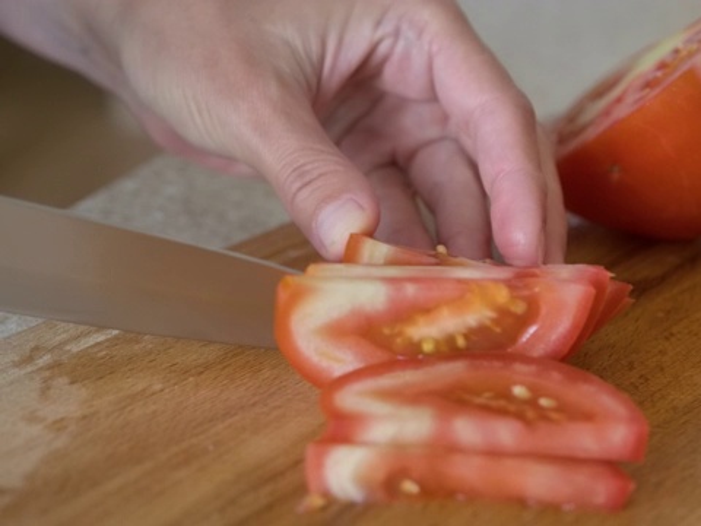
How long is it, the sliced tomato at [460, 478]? 6.3 centimeters
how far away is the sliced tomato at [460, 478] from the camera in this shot 32.4 centimeters
